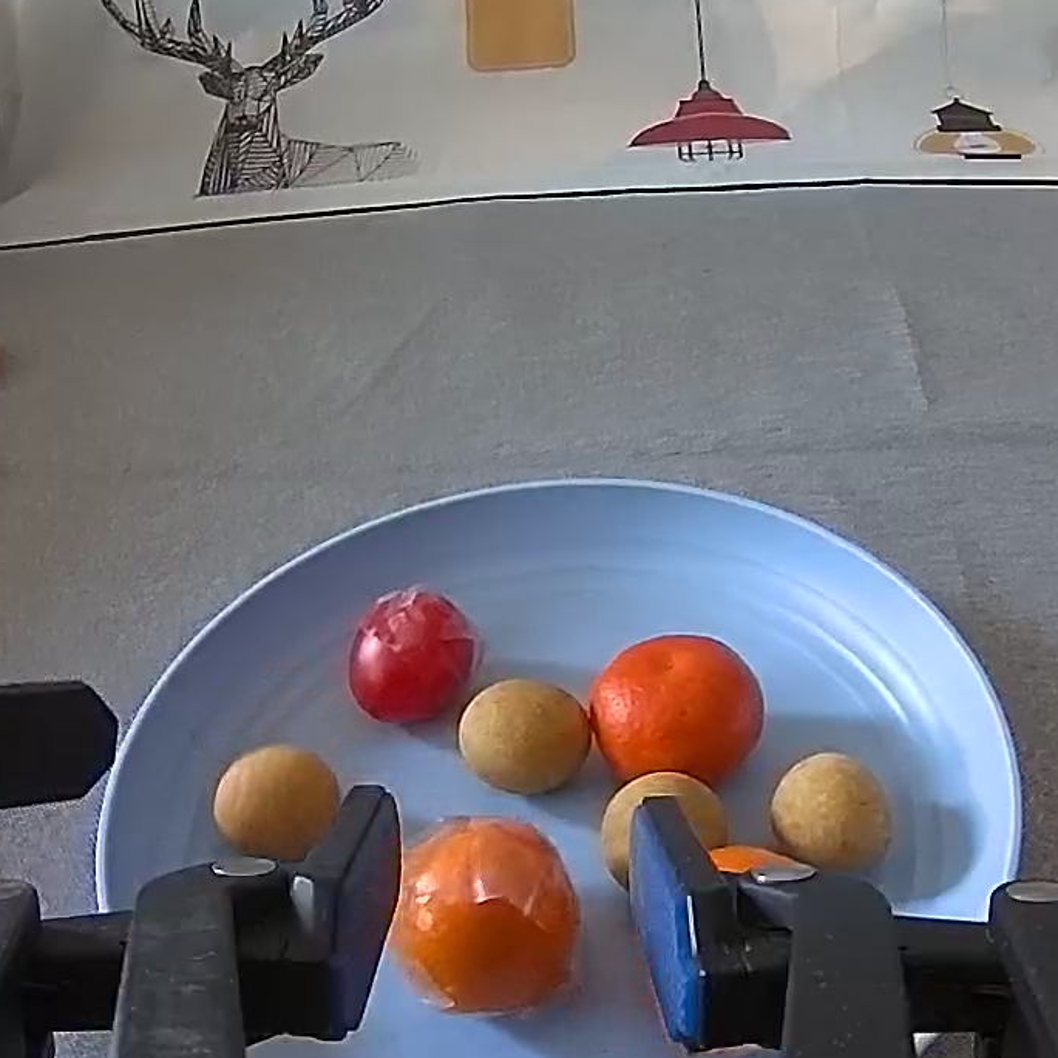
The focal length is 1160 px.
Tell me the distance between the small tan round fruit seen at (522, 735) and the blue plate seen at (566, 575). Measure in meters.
0.069
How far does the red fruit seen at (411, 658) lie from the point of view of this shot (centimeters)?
27.5
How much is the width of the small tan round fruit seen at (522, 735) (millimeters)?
29
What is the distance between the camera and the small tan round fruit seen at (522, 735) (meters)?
0.252
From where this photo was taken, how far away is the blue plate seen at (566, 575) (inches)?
12.2
